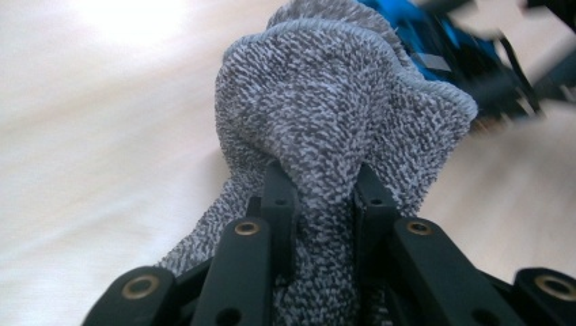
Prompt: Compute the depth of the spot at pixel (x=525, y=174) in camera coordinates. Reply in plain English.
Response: 240 mm or so.

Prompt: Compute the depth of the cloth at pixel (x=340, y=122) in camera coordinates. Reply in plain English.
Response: 82 mm or so.

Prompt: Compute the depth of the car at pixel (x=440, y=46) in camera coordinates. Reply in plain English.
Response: 164 mm or so.

